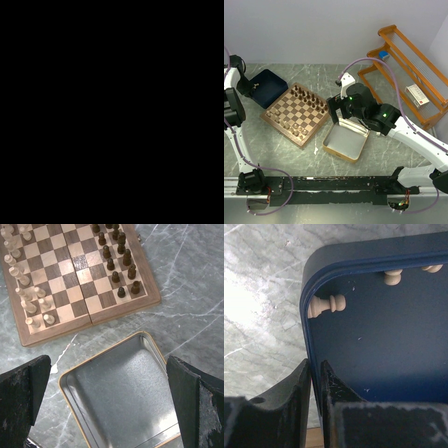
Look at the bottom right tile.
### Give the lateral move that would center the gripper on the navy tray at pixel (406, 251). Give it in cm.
4.8 centimetres right to line up with the navy tray at pixel (406, 251).

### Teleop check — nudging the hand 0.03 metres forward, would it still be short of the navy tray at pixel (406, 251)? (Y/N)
N

